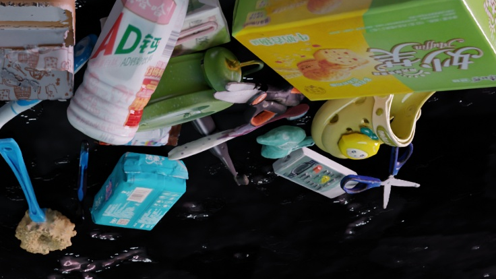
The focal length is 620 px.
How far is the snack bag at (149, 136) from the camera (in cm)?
75.6
